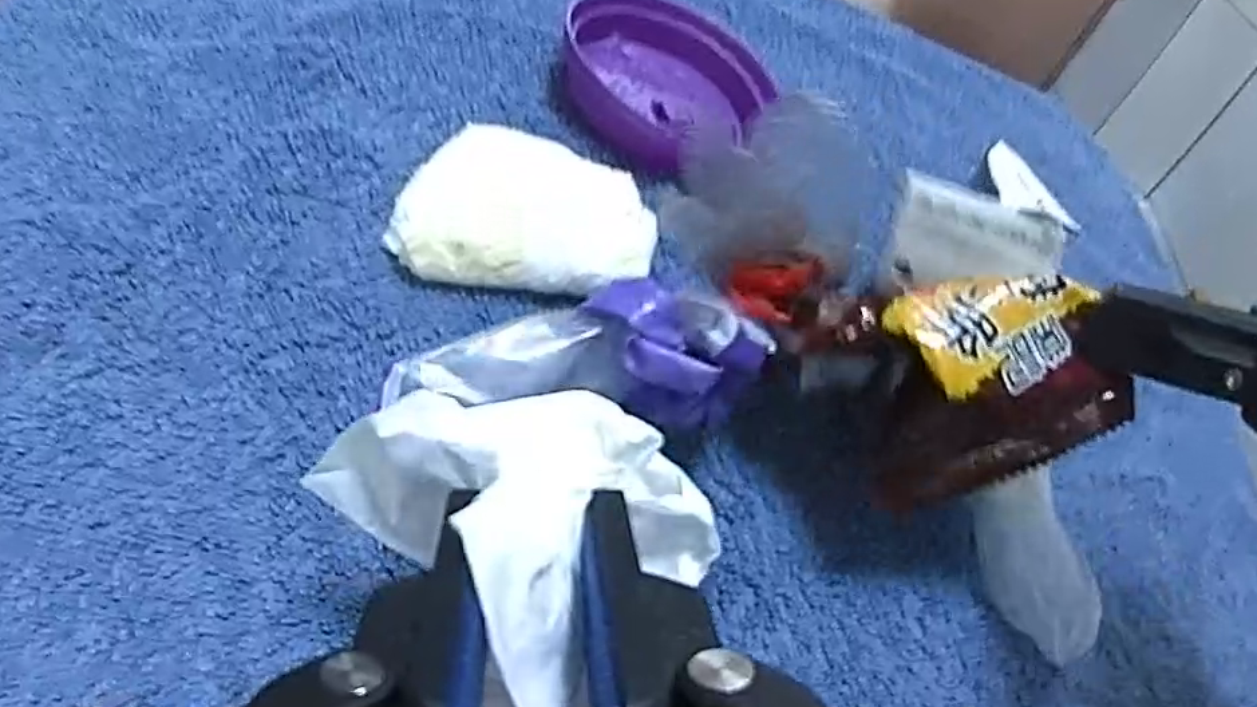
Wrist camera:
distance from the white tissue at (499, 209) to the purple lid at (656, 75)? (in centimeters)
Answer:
About 11.7 centimeters.
